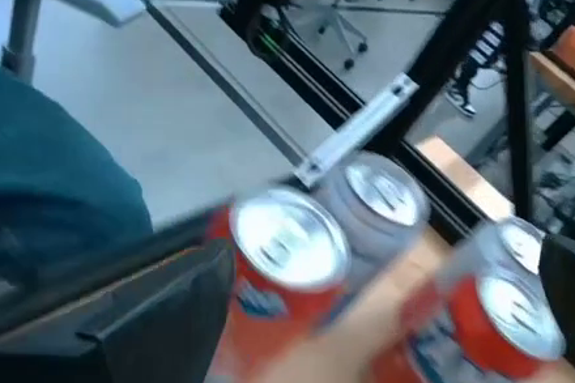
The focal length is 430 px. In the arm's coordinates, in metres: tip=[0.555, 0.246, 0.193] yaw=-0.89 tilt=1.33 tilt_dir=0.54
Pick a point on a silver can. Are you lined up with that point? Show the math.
Silver can: at (378, 199)
Going straight down, the gripper lands: below the picture
Offset right in the picture ≈ 0.040 m
Offset up in the picture ≈ 0.116 m
Picture right, in the arm's axes = (cos(yaw), sin(yaw)) = (cos(-0.89), sin(-0.89)) = (0.629, -0.777)
Picture up, in the arm's axes = (-sin(yaw), cos(yaw)) = (0.777, 0.629)
Move = offset right × picture right + offset up × picture up = 0.040 × (0.629, -0.777) + 0.116 × (0.777, 0.629) = (0.115, 0.042) m
Goal = tip + move = (0.555, 0.246) + (0.115, 0.042) = (0.670, 0.288) m
Distance to move = √(0.115² + 0.042²) = 0.122 m
Lined up (within 0.02 m)? 0.122 ≥ 0.02, so no
